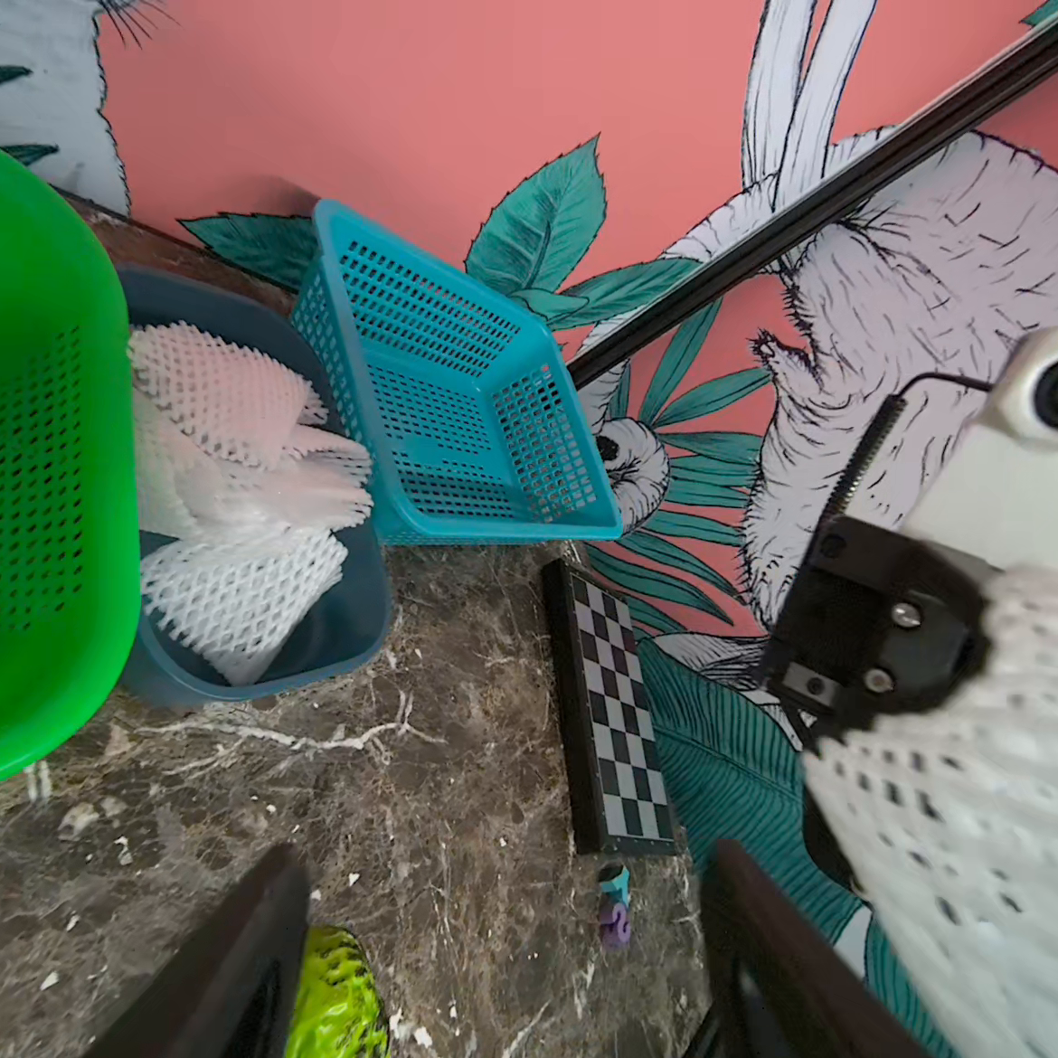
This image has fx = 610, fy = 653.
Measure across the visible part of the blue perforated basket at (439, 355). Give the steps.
True size ≈ 26.6 cm
Opposite edges: (384, 230), (508, 543)
Size in the image = sqrt((508 - 384)^2 + (543 - 230)^2) = 337 px
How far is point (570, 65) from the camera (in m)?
0.492
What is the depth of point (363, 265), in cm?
52.0
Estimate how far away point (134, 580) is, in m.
0.252
